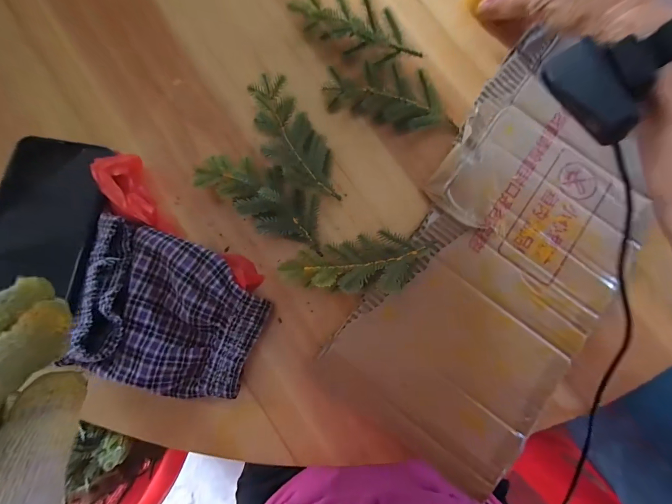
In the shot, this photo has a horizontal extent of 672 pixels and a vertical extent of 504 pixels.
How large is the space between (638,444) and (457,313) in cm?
51.5

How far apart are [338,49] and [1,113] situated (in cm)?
31.4

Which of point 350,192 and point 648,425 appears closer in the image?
point 350,192

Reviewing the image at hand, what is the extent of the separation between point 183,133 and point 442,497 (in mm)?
437

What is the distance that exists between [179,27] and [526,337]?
0.43m

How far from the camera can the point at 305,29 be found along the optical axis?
0.29m

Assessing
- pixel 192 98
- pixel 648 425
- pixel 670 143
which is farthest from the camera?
pixel 648 425

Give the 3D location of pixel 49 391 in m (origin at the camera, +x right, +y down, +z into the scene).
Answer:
(-0.136, 0.066, 0.146)

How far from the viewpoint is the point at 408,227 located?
10.60 inches

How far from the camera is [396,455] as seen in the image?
0.820 ft

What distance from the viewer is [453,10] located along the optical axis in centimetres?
30.9

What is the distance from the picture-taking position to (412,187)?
276 mm

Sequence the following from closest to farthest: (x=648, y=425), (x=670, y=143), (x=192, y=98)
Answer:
(x=670, y=143), (x=192, y=98), (x=648, y=425)

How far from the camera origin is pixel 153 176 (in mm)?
275

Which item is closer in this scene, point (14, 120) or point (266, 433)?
point (266, 433)

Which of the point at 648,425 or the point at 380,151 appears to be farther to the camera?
the point at 648,425

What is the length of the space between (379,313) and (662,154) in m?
0.22

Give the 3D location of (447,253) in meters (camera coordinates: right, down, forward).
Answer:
(0.098, 0.001, 0.267)

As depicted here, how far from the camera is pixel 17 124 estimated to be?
0.28 m

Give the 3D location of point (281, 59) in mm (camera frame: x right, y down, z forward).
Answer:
(-53, -185, 294)

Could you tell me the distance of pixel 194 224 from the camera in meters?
0.27

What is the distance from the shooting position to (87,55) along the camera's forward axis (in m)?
0.29

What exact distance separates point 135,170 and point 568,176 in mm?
386
